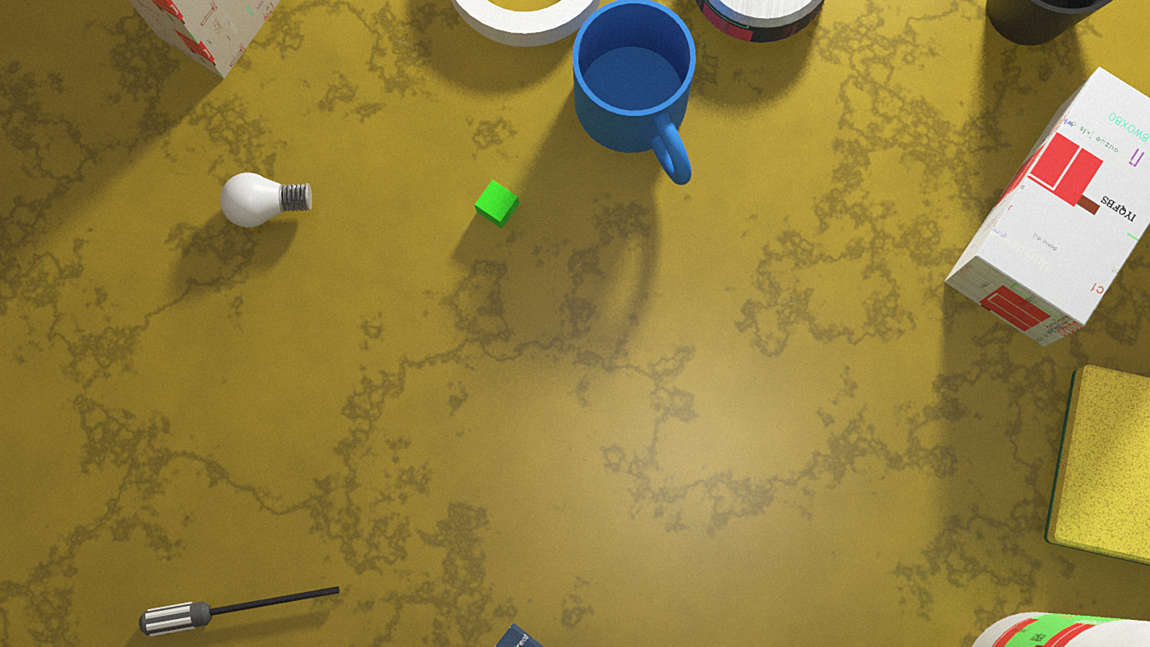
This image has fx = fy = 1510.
In three-dimensional space, how far apart are the bulb @ x=261, y=199 and the block @ x=497, y=204? Give it in millimetres. Digits only.
138
What depth would a depth sensor at the camera report for the block @ x=497, y=204? Give it in millimetres. Digits only.
896
what is distance of the bulb @ x=261, y=199 to the camera
Give it in millimetres. Digits only.
888
